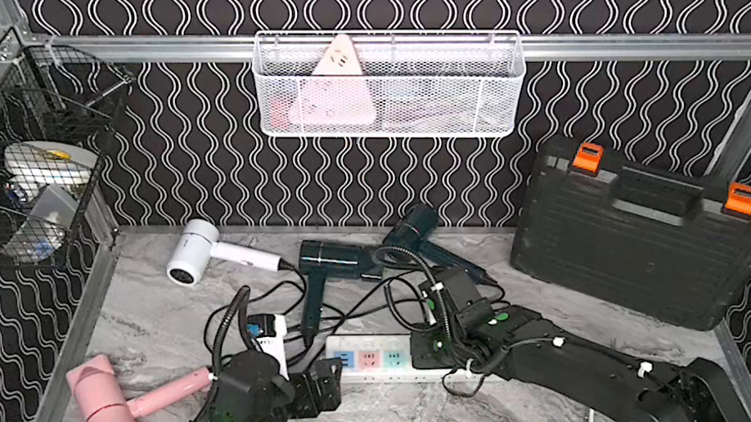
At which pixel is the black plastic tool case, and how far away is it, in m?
(679, 251), 0.952 m
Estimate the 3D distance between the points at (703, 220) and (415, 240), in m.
0.475
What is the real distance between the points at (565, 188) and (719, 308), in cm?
32.8
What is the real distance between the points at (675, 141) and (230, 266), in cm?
85.1
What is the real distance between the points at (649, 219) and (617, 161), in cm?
10.3
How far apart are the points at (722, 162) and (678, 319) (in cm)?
30.9
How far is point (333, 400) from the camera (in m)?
0.794
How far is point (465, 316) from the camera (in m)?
0.743
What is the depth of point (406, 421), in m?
0.969
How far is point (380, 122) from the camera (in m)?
0.917
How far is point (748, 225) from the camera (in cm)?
87.1
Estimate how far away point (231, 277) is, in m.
1.159
